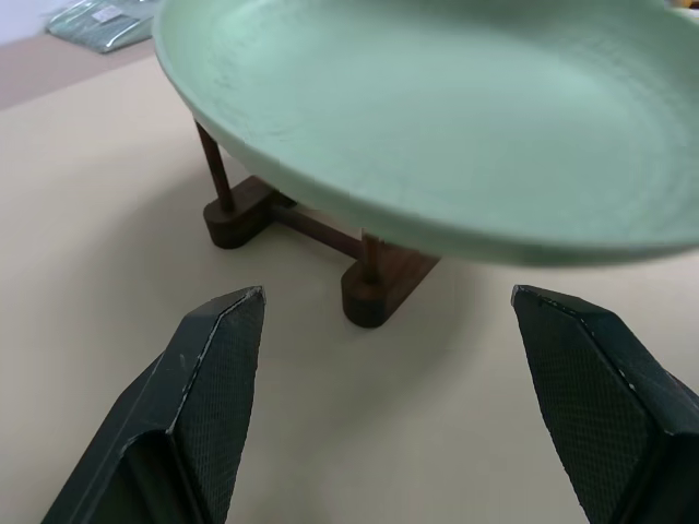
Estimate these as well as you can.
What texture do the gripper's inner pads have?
A fine grid-like texture.
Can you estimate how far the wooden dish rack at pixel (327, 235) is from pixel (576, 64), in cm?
13.7 cm.
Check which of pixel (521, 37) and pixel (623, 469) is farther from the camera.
Pixel (521, 37).
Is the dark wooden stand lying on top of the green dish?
No, it's below the dish.
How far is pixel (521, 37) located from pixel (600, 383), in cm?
18.7 cm.
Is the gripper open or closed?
Open.
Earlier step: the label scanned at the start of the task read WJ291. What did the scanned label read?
WJ291.
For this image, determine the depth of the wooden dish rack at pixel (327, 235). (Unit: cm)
21.3 cm.
